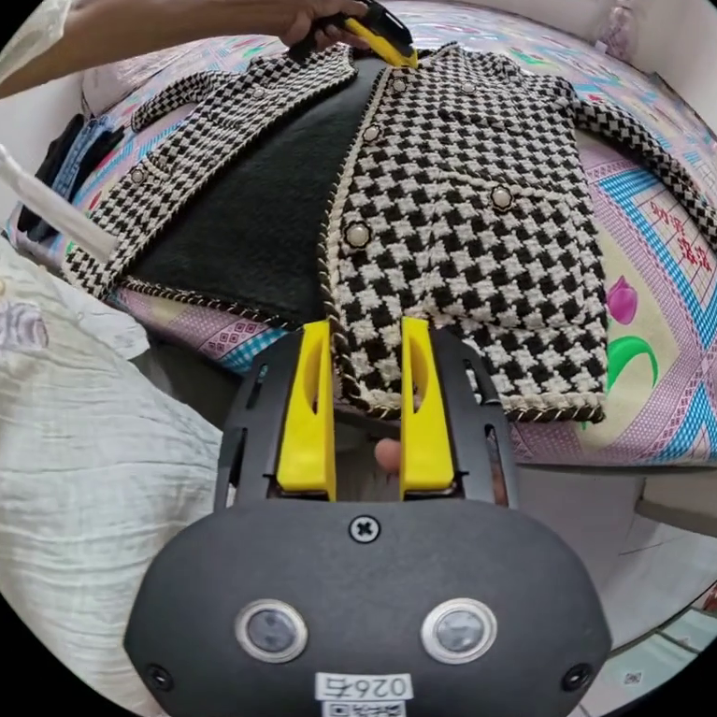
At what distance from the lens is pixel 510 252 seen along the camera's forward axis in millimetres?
172

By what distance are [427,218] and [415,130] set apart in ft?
0.417

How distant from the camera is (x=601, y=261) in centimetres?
15.3

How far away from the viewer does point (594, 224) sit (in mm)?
158

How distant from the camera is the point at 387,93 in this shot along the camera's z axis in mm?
225

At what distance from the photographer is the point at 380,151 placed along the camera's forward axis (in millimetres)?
206

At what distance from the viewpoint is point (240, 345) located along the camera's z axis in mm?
209

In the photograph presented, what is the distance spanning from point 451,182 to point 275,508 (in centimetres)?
25.1

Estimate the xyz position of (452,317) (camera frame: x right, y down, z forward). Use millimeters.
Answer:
(66, -28, 177)

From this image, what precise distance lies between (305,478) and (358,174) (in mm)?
242

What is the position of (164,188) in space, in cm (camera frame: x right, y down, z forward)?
(-26.8, -22.0, 25.6)

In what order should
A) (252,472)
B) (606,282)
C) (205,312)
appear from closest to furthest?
(252,472), (606,282), (205,312)

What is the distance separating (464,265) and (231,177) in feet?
0.904

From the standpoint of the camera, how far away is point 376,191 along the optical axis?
7.84 inches

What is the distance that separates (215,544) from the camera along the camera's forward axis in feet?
0.151

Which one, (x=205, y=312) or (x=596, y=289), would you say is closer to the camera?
(x=596, y=289)

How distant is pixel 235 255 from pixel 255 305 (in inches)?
2.40

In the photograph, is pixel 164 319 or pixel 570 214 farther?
pixel 164 319

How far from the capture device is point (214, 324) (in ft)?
0.706

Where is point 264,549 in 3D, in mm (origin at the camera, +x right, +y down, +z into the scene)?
(-20, 40, 46)

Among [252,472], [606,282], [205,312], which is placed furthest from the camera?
[205,312]

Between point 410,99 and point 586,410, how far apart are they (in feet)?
1.214
